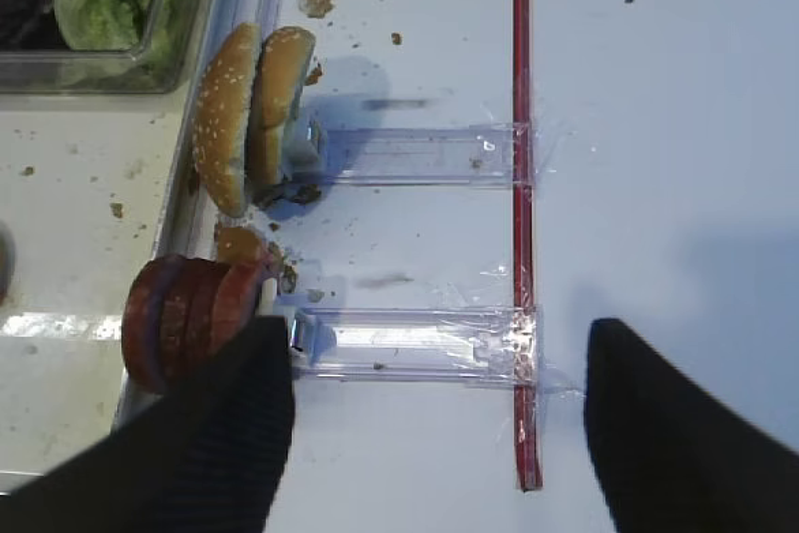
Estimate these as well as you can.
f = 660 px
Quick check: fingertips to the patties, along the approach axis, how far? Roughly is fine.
16 centimeters
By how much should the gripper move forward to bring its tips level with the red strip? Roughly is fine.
26 centimeters
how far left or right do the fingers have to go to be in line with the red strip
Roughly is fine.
5 centimeters right
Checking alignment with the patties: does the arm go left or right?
left
